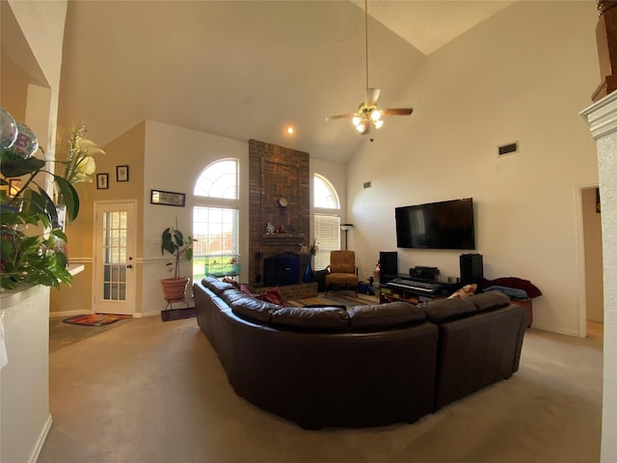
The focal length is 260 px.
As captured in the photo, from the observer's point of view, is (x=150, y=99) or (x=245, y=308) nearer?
(x=245, y=308)

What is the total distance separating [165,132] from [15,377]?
449 cm

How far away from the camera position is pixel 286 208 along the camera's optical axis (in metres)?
6.31

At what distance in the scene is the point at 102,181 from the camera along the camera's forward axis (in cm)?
465

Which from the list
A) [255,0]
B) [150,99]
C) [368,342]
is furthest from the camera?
[150,99]

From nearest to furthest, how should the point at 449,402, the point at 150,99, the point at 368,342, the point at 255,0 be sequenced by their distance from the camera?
the point at 368,342, the point at 449,402, the point at 255,0, the point at 150,99

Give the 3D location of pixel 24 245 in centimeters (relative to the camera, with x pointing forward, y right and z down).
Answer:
(123, -133, 7)

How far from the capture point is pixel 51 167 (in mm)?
2201

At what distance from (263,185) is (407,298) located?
3.82m

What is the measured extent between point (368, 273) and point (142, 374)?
514cm

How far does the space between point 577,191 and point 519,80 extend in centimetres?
188

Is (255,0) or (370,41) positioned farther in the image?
(370,41)

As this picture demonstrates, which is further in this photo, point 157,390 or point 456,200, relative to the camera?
point 456,200

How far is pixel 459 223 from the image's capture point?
467 centimetres

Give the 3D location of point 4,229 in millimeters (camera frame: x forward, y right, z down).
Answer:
(1159, -1343, -11)

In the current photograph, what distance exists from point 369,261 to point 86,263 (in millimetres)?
5762

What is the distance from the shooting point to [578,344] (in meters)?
3.23

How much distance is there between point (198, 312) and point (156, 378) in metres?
1.28

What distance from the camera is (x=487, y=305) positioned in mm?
2238

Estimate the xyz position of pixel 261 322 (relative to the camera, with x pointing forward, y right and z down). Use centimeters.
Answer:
(191, -34, 66)

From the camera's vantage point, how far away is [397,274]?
549 cm

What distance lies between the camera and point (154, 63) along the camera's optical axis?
12.8 ft

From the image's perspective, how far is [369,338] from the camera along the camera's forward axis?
66.7 inches
